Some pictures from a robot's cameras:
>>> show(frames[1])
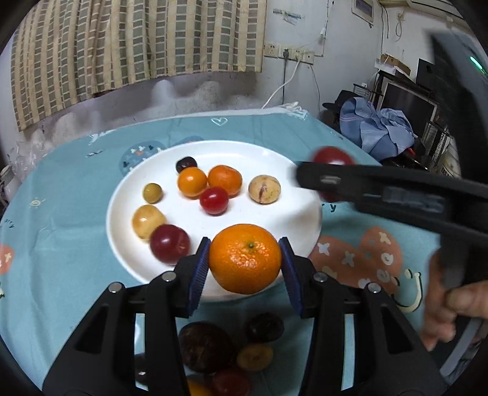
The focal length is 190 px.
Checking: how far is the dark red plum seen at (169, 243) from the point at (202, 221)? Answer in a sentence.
The distance separating the dark red plum seen at (169, 243) and the point at (202, 221) is roughly 6.8 cm.

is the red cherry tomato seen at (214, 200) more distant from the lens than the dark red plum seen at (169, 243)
Yes

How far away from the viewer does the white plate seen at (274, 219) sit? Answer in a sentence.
From where the picture was taken, the white plate seen at (274, 219) is about 22.1 cm away.

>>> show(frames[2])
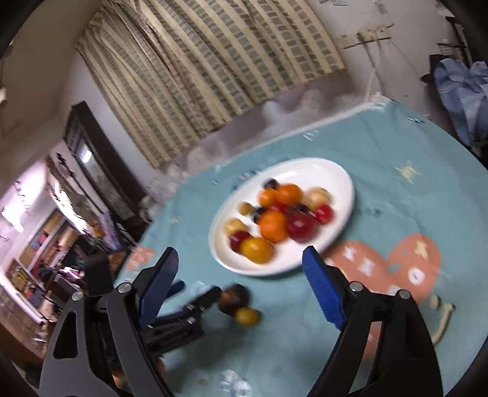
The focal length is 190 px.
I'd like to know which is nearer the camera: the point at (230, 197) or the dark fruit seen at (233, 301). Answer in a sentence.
Of the point at (230, 197) and the dark fruit seen at (233, 301), the camera is closer to the dark fruit seen at (233, 301).

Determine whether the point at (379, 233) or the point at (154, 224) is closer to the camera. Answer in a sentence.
Looking at the point at (379, 233) and the point at (154, 224), what sits nearer the lens is the point at (379, 233).

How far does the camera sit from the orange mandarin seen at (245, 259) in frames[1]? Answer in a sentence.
The camera sees the orange mandarin seen at (245, 259) in frames[1] at a depth of 9.6 cm.

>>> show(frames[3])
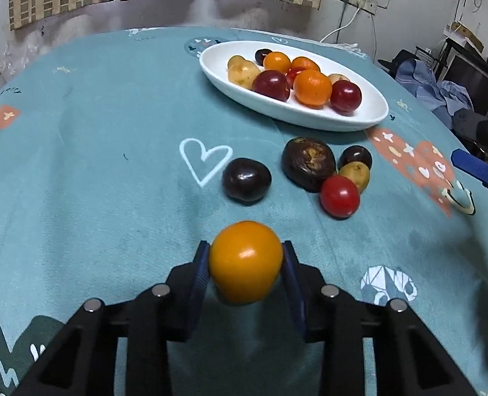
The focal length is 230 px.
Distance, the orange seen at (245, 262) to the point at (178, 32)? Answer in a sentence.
Taking depth into account, the orange seen at (245, 262) and the point at (178, 32) are 52.4 cm apart.

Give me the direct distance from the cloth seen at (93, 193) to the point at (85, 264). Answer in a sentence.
Measured in 3D, the distance from the cloth seen at (93, 193) to the point at (85, 264) is 5.2 cm.

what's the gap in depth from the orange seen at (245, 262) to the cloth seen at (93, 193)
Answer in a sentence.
Seen from the camera, the cloth seen at (93, 193) lies further off than the orange seen at (245, 262) by about 3.9 cm.

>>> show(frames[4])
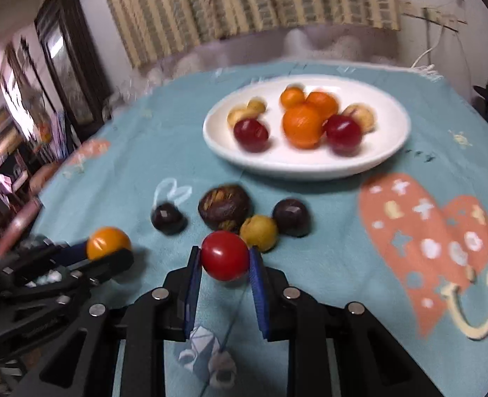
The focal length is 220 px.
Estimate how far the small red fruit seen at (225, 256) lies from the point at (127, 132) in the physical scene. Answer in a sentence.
The distance of the point at (127, 132) from the small red fruit seen at (225, 256) is about 40.4 cm.

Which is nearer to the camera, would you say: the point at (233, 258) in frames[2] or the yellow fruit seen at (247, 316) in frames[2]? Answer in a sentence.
For the point at (233, 258) in frames[2] versus the yellow fruit seen at (247, 316) in frames[2], closer to the camera is the yellow fruit seen at (247, 316) in frames[2].

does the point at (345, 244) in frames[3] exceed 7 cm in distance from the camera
Yes

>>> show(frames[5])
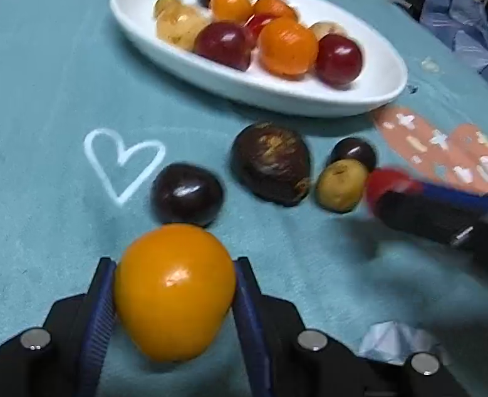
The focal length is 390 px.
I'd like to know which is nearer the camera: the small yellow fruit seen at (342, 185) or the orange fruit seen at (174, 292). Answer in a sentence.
In the comparison between the small yellow fruit seen at (342, 185) and the orange fruit seen at (174, 292), the closer to the camera is the orange fruit.

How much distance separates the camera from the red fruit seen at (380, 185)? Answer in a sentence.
In camera coordinates, the red fruit seen at (380, 185) has a depth of 15.8 cm.

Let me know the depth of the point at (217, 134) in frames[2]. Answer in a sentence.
The range from the camera to the point at (217, 134) in frames[2] is 114.6 cm.

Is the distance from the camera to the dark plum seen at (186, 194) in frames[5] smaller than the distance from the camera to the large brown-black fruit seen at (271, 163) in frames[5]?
Yes

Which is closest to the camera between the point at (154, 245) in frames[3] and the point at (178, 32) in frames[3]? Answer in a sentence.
Of the point at (154, 245) in frames[3] and the point at (178, 32) in frames[3], the one in front from the camera's view is the point at (154, 245) in frames[3].

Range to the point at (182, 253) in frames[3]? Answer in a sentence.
The depth of the point at (182, 253) in frames[3] is 12.6 cm.

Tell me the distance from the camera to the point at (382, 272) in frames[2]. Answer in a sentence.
The distance between the camera and the point at (382, 272) in frames[2] comes out to 14.9 cm.

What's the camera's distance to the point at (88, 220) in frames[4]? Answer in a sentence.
The point at (88, 220) in frames[4] lies at roughly 22.7 cm from the camera.

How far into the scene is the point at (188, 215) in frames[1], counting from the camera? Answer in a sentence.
Along the camera's viewing axis, the point at (188, 215) in frames[1] is 21.9 cm out.

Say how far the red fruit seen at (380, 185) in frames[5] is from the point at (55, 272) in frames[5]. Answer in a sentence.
Going straight from the red fruit seen at (380, 185) in frames[5] to the point at (55, 272) in frames[5] covers 13.7 cm.

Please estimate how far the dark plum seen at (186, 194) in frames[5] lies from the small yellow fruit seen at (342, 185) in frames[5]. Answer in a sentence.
The distance from the dark plum seen at (186, 194) in frames[5] to the small yellow fruit seen at (342, 185) in frames[5] is 8.2 cm.

